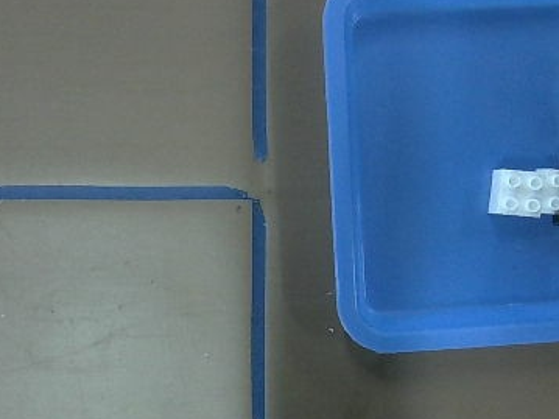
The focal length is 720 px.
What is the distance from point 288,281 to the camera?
530 millimetres

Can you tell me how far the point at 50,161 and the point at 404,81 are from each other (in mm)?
260

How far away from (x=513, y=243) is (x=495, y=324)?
0.065m

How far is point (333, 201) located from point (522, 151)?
0.494 feet

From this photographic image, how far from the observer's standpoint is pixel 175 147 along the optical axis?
524 millimetres

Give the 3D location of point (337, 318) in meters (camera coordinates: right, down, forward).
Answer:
(0.043, 0.081, 0.532)

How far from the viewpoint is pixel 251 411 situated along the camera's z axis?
529mm

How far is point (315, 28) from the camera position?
1.733 ft

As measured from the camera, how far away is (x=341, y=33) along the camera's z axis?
1.634 feet

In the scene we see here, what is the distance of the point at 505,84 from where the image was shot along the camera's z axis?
536 millimetres

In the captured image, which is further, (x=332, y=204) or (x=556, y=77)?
(x=556, y=77)

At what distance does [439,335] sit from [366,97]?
0.585ft

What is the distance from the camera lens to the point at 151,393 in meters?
0.524

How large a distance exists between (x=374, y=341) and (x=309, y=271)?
0.232 ft

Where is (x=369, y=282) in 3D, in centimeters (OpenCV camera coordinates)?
(6.7, 5.4, 53.3)

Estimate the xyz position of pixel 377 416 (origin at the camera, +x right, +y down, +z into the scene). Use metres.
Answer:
(0.074, 0.156, 0.535)

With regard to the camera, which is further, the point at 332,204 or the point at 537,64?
the point at 537,64

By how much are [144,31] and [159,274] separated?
173 mm

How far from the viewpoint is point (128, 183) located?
1.713 feet

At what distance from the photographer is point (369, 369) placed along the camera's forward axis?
0.534 m
